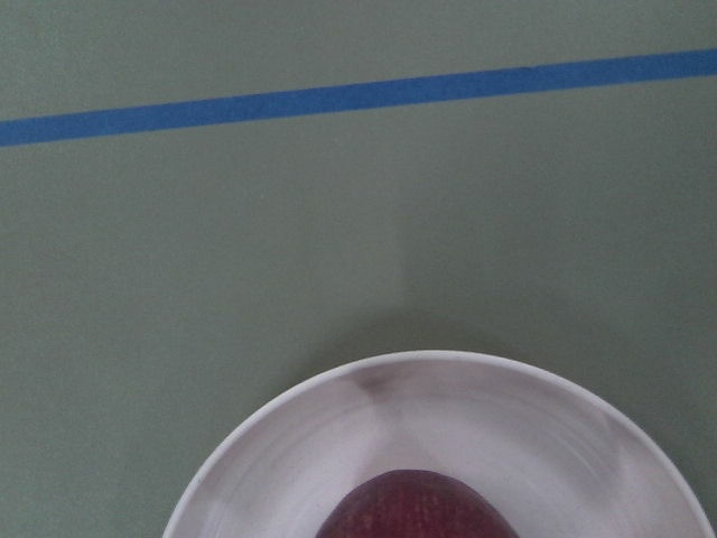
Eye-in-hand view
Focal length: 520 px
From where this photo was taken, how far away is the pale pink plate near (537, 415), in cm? 18.9 centimetres.
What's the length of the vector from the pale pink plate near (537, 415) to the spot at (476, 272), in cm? They're about 5.7 centimetres apart.
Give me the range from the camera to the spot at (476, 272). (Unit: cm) I'd estimate 20.4 centimetres.
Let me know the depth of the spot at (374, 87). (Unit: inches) Roughly 8.0 inches.
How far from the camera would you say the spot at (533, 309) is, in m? Roughly 0.203 metres from the viewpoint.
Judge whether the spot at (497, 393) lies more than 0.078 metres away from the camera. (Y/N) Y
